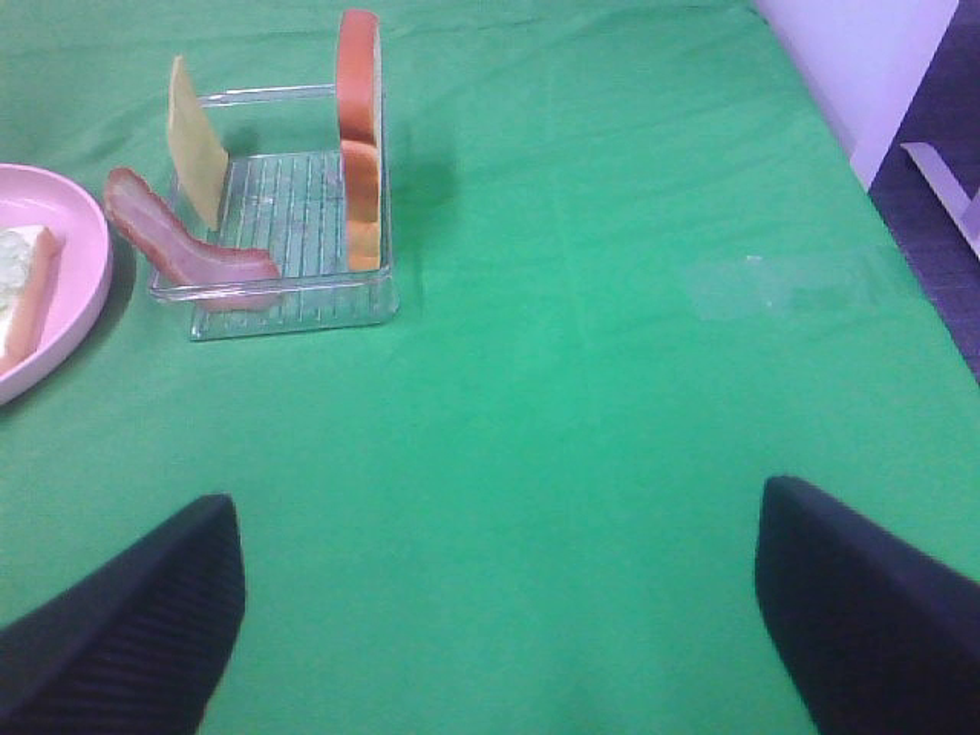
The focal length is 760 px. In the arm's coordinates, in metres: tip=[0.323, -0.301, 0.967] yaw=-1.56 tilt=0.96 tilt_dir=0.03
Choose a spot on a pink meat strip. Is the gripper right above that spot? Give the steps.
Pink meat strip: pixel (141, 215)
Spot straight below the gripper: below the picture
Error right in the picture ≈ -0.188 m
Error up in the picture ≈ 0.250 m
Picture right, in the arm's axes = (cos(yaw), sin(yaw)) = (cos(-1.56), sin(-1.56)) = (0.011, -1.000)
Picture up, in the arm's axes = (-sin(yaw), cos(yaw)) = (1.000, 0.011)
Move = error right × picture right + error up × picture up = -0.188 × (0.011, -1.000) + 0.250 × (1.000, 0.011) = (0.248, 0.191) m
New position = tip + move = (0.323, -0.301) + (0.248, 0.191) = (0.571, -0.110) m
Length of the move = √(0.248² + 0.191²) = 0.313 m
Lined up (within 0.02 m)? 0.313 ≥ 0.02, so no
